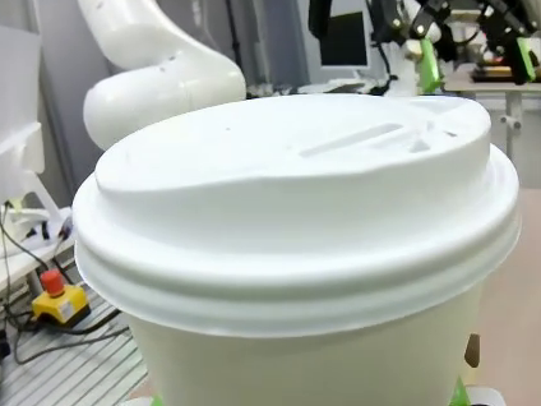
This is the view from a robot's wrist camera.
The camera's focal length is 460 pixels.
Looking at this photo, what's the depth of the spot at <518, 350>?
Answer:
Depth: 33.9 cm.
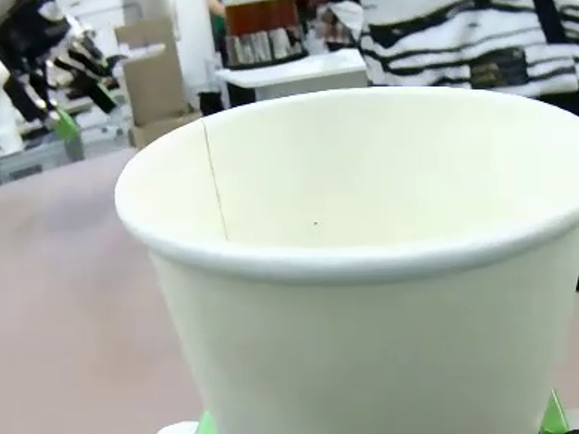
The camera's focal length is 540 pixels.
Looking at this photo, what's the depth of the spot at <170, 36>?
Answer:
Depth: 71.7 cm.
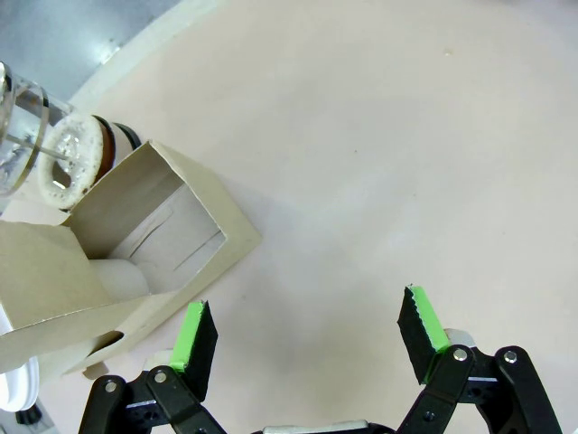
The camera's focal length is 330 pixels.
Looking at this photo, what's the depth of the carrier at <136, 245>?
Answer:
Depth: 28.5 cm.
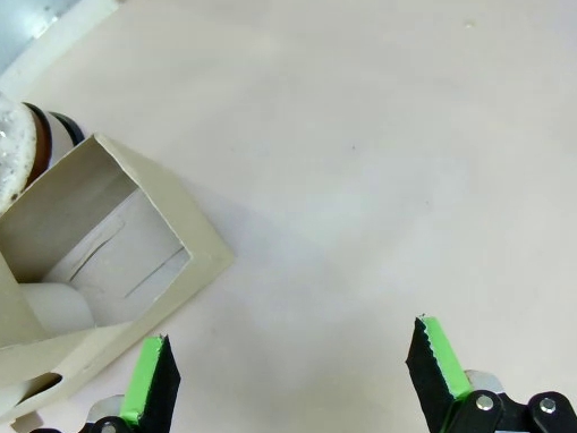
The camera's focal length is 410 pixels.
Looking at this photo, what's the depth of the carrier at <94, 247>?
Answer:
Depth: 27.7 cm.
